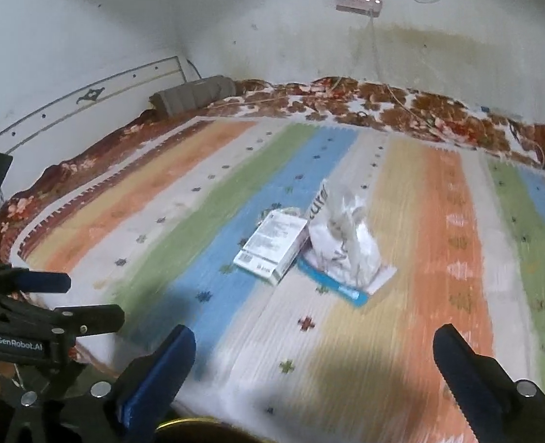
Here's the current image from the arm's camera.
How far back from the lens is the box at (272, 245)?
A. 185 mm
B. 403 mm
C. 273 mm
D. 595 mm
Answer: B. 403 mm
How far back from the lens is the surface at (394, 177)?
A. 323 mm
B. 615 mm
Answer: B. 615 mm
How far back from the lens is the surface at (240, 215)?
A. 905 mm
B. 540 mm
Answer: B. 540 mm
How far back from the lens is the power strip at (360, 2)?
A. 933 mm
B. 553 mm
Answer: A. 933 mm
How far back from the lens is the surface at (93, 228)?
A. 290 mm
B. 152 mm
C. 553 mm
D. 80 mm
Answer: C. 553 mm
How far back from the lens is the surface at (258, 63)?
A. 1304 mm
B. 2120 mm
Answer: A. 1304 mm
